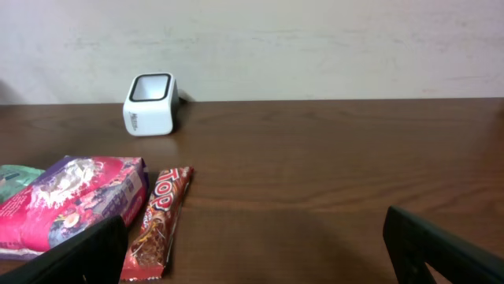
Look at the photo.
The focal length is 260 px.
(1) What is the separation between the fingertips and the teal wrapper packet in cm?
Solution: 38.3
